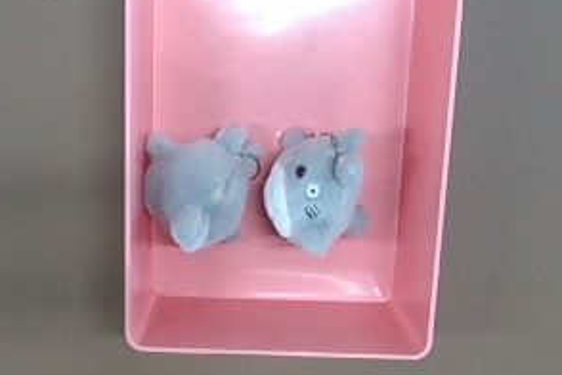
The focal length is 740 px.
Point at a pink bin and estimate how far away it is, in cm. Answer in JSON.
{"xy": [268, 31], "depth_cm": 62.6}
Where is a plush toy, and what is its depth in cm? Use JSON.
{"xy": [316, 178], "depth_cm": 57.7}
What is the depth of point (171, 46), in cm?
63.3
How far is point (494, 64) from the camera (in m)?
0.623
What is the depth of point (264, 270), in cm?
67.2
